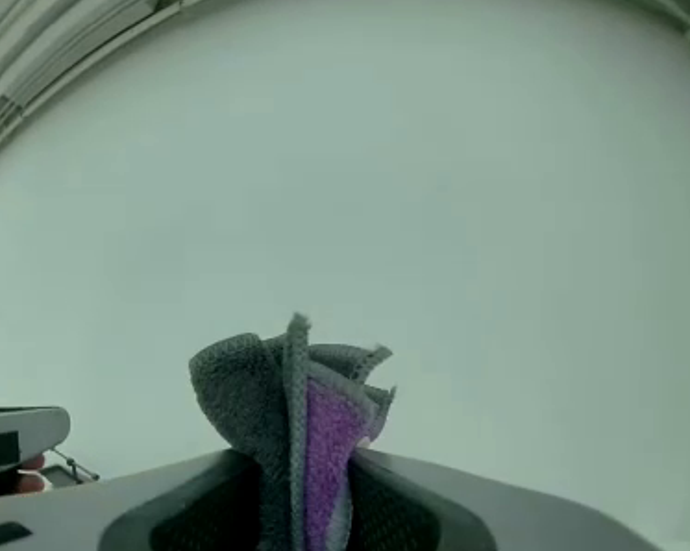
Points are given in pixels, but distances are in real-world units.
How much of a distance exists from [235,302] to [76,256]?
0.637m

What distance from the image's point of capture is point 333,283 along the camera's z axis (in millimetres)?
548

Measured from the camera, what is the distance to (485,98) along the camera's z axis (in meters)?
0.650

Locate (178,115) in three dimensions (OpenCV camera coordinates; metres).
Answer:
(-0.518, -0.540, 0.762)

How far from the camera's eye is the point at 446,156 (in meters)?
0.607

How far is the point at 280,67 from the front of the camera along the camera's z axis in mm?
765

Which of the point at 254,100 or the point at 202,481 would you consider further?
the point at 254,100

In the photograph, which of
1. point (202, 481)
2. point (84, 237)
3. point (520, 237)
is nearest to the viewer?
point (202, 481)

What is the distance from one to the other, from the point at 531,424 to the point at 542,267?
30.2 centimetres

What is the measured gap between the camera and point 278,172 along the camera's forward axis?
0.639 m

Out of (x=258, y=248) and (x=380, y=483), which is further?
(x=258, y=248)

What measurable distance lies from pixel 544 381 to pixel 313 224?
21.78 inches

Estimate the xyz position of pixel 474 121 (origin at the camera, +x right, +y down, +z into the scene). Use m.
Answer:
(0.318, -0.377, 0.631)

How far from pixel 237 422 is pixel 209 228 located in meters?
0.623

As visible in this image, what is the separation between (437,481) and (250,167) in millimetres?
720

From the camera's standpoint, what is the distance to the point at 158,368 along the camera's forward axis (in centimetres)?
52.6

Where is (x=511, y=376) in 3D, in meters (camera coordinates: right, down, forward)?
(0.313, 0.176, 0.466)

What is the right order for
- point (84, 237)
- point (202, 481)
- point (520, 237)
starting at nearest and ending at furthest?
1. point (202, 481)
2. point (520, 237)
3. point (84, 237)

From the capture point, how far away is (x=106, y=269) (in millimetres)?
621

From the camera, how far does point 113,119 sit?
83.0 centimetres

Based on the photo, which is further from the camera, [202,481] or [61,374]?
[61,374]

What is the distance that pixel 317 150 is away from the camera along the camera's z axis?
2.119 ft

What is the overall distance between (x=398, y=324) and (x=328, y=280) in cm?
16.0
